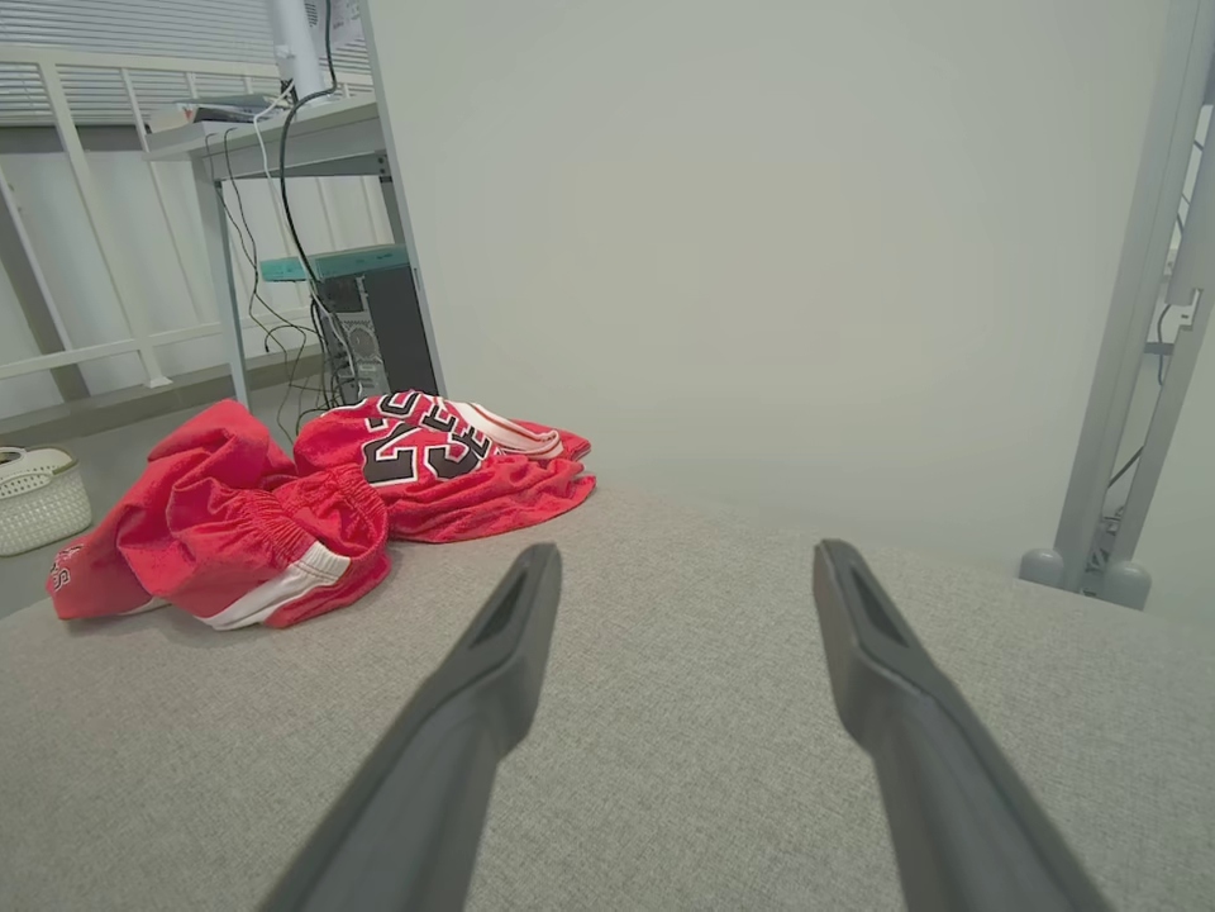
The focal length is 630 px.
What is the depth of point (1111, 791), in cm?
23.2
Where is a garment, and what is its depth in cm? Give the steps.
Pixel: (472, 473)
Edge pixels: (297, 440), (579, 504)
Apparent size = √((579 − 297)² + (504 − 440)²) = 289 px
True size ≈ 20.9 cm
Distance = focal length × true size ÷ apparent size = 630 × 20.9 ÷ 289 = 45.6 cm
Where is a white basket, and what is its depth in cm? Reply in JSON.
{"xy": [17, 495], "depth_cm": 102.0}
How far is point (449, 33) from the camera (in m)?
0.79
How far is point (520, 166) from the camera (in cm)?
81.1
